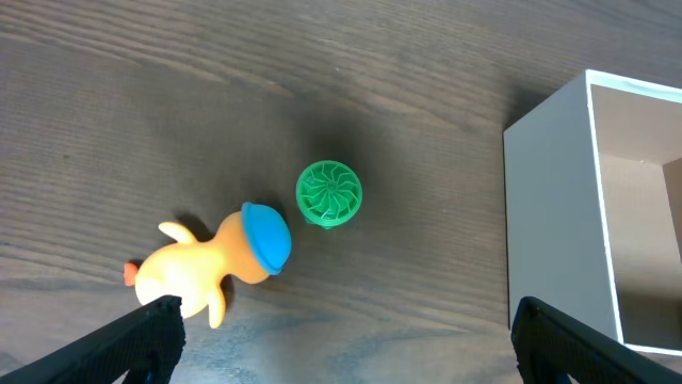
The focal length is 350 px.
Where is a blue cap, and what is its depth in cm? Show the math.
Pixel: (269, 236)
Opposite edges: (254, 203), (282, 268)
Apparent size = sqrt((282 - 254)^2 + (268 - 203)^2) = 71 px
Actual size: about 4.9 cm
Distance from the camera = focal length * actual size / apparent size = 350 * 4.9 / 71 = 24.2 cm
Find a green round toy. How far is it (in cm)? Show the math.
Pixel: (327, 186)
Opposite edges: (304, 170), (351, 217)
Apparent size = sqrt((351 - 304)^2 + (217 - 170)^2) = 66 px
Actual size: about 5.1 cm
Distance from the camera = focal length * actual size / apparent size = 350 * 5.1 / 66 = 27.0 cm
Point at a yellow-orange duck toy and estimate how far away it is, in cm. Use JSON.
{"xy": [183, 271], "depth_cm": 21.7}
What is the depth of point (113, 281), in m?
0.248
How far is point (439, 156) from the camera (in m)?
0.322
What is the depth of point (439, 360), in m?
0.271
